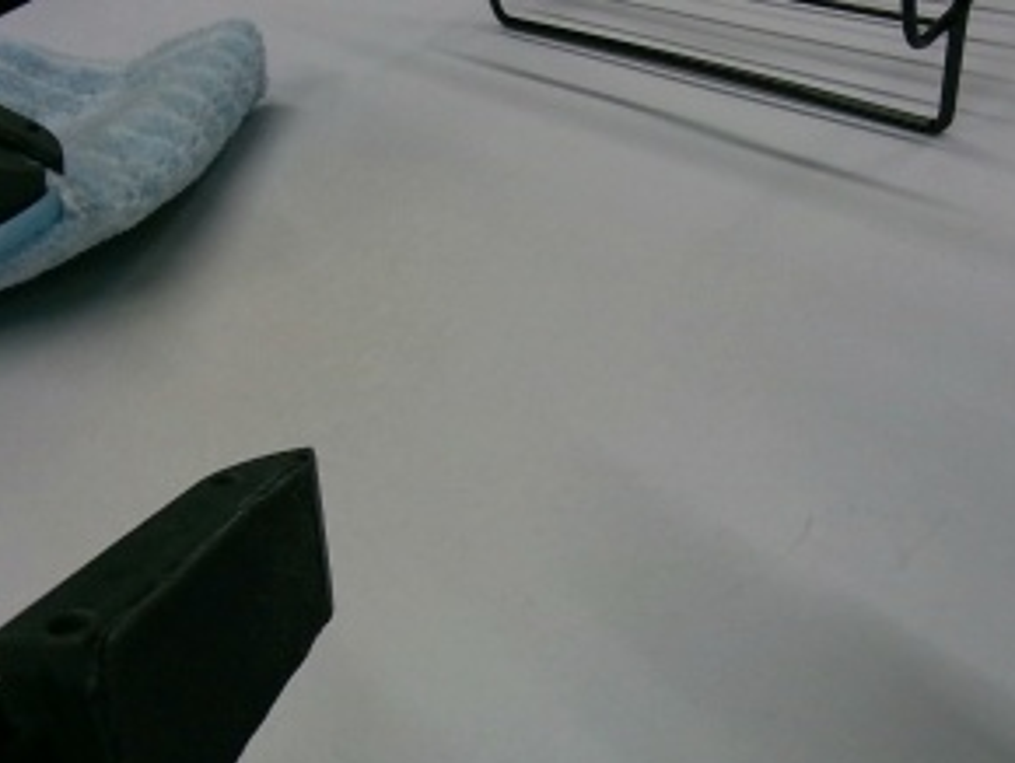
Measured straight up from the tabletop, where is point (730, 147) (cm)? 0.0 cm
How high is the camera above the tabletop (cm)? 13.7 cm
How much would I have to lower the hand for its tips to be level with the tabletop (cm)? 4.5 cm
